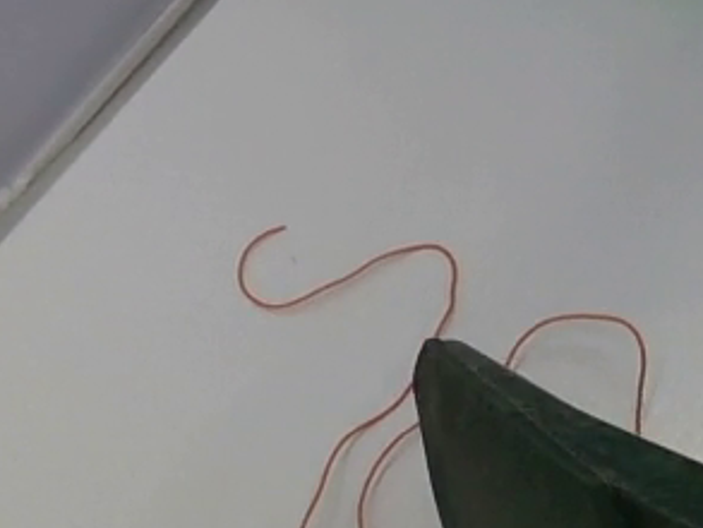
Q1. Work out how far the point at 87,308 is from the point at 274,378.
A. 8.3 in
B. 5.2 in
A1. B.

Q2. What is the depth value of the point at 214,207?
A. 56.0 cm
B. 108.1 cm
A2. A.

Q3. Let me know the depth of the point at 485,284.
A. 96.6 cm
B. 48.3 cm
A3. B.

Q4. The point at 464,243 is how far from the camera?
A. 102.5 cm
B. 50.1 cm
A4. B.

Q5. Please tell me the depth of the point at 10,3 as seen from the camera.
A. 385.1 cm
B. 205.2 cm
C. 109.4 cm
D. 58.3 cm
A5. D.

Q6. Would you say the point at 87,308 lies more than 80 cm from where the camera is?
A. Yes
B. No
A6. B.

